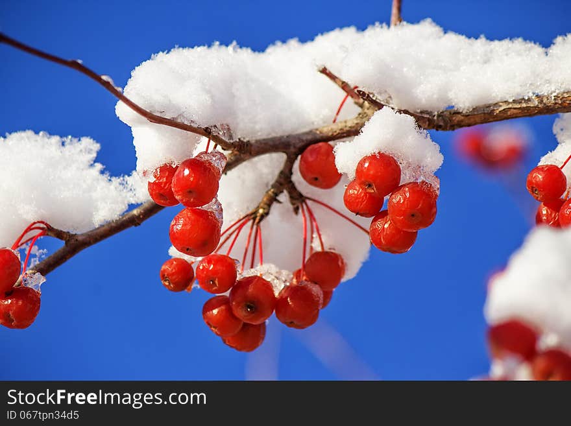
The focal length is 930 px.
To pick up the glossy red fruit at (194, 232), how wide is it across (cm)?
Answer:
1.0 centimetres
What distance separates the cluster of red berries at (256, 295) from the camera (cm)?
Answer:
21.4 centimetres
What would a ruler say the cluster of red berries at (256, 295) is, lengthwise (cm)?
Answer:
3.9 centimetres
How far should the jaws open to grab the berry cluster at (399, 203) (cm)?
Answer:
2.0 centimetres
